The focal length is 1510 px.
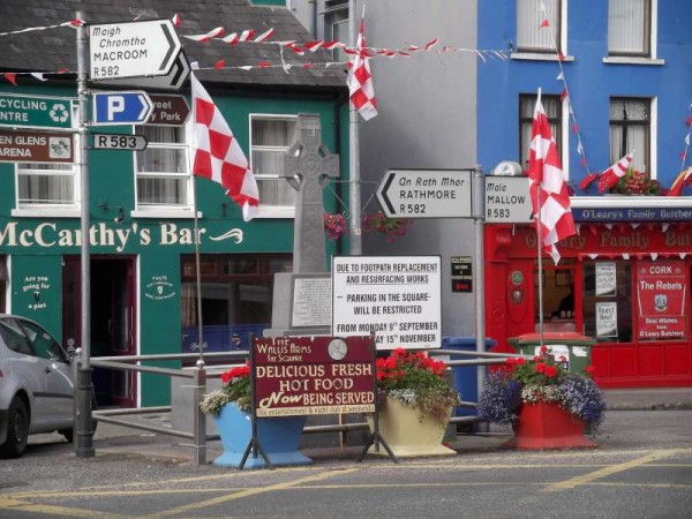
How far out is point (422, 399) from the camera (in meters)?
14.1

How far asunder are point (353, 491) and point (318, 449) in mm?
3681

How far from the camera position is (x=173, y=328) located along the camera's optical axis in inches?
977

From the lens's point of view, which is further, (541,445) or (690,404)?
(690,404)

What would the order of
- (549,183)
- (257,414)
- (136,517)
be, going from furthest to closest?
(549,183) > (257,414) > (136,517)

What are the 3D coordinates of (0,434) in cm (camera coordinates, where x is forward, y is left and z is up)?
(1581, 361, -183)

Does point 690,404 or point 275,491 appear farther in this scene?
point 690,404

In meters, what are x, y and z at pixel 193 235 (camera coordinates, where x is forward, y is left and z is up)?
(25.14, 2.54, 0.39)

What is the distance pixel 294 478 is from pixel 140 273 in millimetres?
12612

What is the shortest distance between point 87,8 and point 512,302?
9.03m

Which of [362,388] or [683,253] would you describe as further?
[683,253]

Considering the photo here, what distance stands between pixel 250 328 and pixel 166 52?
11.6 meters

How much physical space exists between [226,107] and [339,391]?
1244 cm

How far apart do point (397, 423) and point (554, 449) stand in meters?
1.60

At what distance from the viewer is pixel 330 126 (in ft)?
86.6

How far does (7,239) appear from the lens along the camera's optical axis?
77.2ft

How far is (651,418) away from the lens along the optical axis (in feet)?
69.6

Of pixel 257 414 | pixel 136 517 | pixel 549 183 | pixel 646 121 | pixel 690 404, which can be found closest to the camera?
pixel 136 517

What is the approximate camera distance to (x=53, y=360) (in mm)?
17766

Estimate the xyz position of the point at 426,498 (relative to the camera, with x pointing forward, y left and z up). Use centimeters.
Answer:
(1083, -57, -171)

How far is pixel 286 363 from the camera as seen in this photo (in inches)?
535

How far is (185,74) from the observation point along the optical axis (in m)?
14.9

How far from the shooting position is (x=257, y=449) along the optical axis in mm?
13359
